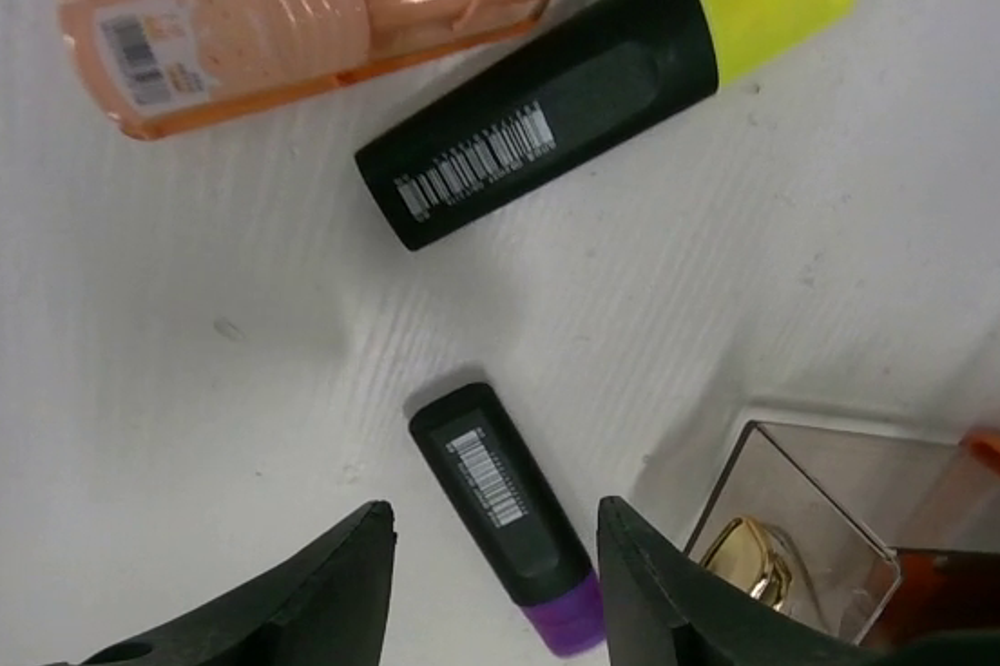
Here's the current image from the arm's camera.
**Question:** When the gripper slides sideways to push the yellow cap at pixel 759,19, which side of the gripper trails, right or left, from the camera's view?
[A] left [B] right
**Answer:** [A]

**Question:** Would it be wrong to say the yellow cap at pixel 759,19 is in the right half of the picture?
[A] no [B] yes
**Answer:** [A]

